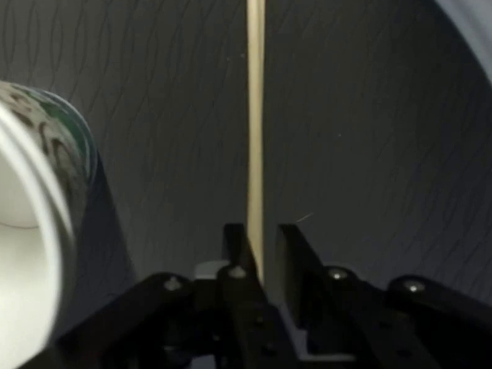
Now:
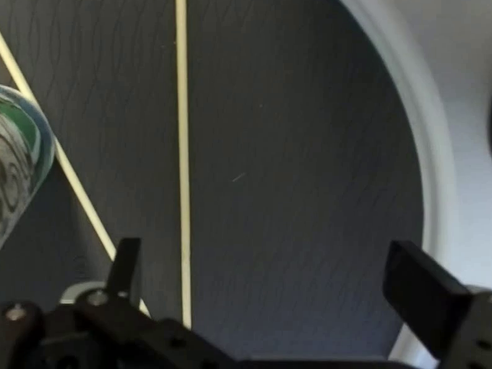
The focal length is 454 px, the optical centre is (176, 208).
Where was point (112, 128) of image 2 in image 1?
[161, 149]
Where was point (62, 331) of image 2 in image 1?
on the gripper
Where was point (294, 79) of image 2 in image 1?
[382, 106]
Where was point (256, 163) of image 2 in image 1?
[326, 201]
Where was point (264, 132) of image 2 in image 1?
[339, 165]
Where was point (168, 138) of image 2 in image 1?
[224, 166]
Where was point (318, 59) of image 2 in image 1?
[413, 84]
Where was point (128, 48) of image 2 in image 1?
[188, 58]
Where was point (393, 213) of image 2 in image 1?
[486, 272]
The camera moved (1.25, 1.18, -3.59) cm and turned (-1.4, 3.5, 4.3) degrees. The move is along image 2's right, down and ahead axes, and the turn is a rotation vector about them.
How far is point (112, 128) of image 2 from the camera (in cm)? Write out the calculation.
Same point in image 1: (161, 149)
Lens distortion: small
Corrected for the turn = (161, 149) rotated by (1.4, -3.5, -4.3) degrees = (128, 140)
Disparity in x = 128 - 112 = 16 px
Pixels from centre = 128 - 176 = -48 px
Depth = (focal length * move right - pixels from centre * move ahead) / disparity = (454 * 1.25 - (-48) * (-3.59)) / 16 = (567.5 - 172.32) / 16 = 395.18 / 16 = 24.7 cm
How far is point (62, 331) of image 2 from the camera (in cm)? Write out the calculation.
Same point in image 1: it moves with the camera, so can't triangulate
Estimated depth ≈ 11.2 cm
